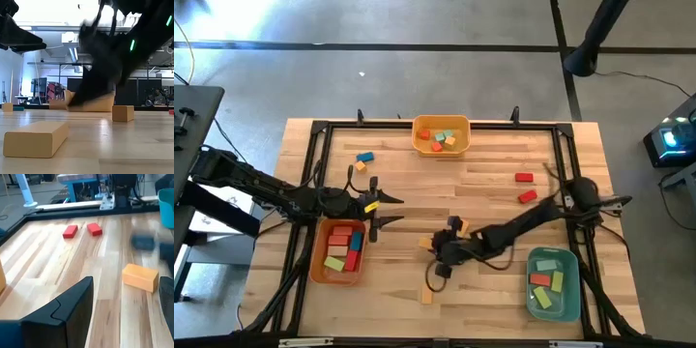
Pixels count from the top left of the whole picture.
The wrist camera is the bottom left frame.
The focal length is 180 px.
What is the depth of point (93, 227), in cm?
53.4
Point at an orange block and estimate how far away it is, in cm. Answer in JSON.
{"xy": [140, 277], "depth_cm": 31.1}
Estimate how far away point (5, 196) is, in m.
4.33
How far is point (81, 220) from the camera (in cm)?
62.4
